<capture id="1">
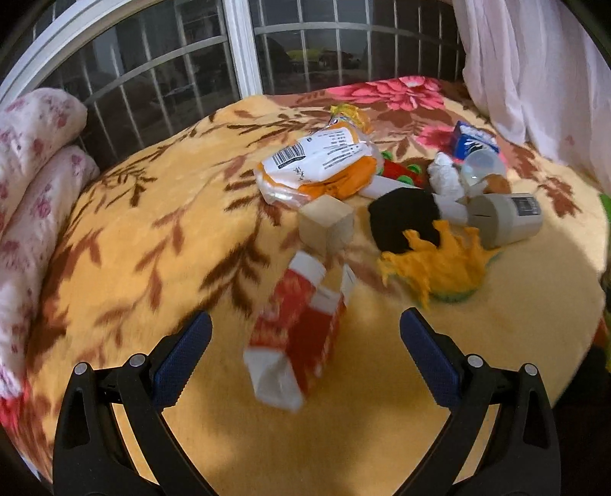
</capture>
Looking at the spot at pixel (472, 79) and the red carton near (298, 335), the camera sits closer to the red carton near (298, 335).
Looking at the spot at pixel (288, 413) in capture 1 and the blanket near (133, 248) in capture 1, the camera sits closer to the spot at pixel (288, 413) in capture 1.
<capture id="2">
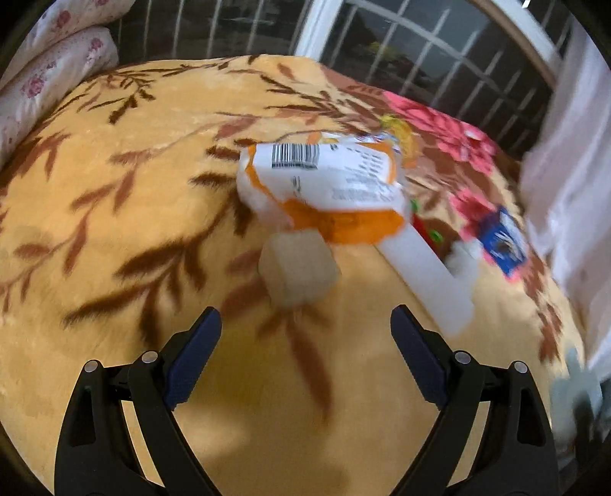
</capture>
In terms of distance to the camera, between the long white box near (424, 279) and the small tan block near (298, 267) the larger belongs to the long white box.
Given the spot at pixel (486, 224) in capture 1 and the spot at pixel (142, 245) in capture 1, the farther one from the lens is the spot at pixel (142, 245) in capture 1.
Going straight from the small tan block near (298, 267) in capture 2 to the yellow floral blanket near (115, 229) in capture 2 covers 13.3 centimeters.
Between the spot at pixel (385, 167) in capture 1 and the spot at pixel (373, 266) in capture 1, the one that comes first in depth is the spot at pixel (373, 266) in capture 1.
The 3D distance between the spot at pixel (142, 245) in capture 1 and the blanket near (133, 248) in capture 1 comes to 1.3 centimeters.
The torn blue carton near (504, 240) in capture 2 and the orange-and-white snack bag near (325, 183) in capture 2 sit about 26.3 centimeters from each other.
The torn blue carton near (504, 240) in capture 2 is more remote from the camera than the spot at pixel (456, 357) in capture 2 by 15.9 centimeters.
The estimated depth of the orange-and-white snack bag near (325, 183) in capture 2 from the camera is 13.5 centimeters.
